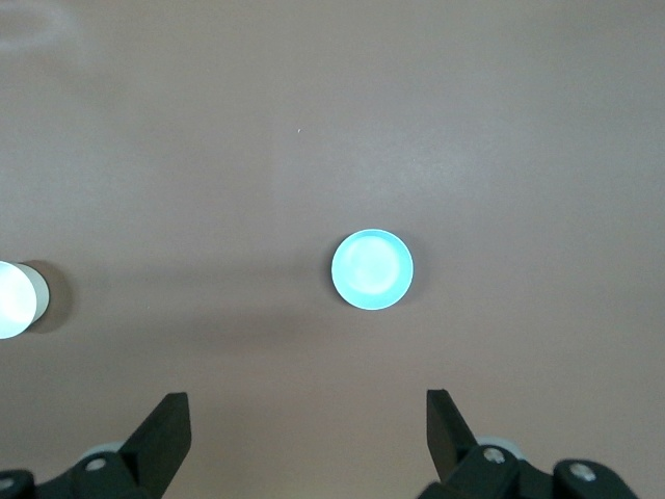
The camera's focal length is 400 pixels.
The real width of the blue bowl is roughly 12 centimetres.
The camera is separated from the blue bowl by 63 centimetres.
